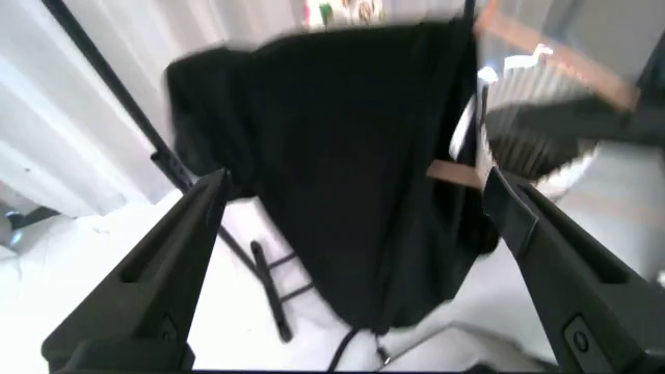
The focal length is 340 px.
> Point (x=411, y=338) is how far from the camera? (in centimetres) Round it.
106 cm
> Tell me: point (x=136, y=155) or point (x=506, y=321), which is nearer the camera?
Point (x=506, y=321)
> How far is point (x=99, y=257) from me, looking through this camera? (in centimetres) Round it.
134 cm
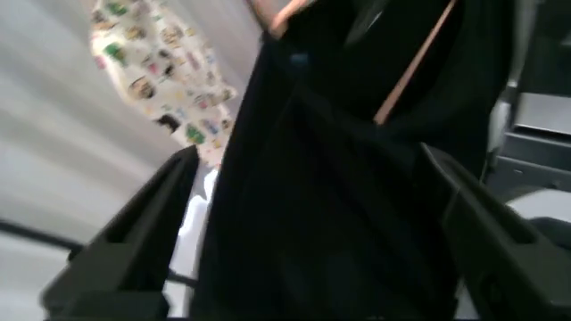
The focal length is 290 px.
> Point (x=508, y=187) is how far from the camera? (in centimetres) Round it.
36 cm
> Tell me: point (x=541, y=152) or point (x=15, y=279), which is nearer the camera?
Point (x=541, y=152)
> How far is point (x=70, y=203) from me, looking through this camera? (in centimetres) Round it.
108 cm
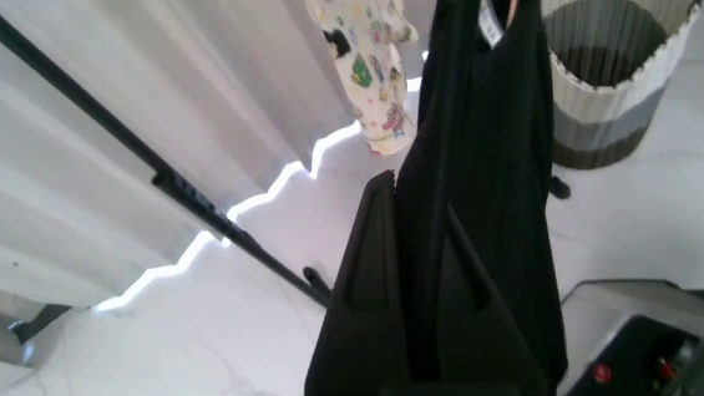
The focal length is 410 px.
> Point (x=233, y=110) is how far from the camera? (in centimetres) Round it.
128 cm
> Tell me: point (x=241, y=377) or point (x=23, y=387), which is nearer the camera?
Point (x=241, y=377)
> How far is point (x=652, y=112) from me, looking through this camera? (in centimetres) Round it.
98 cm
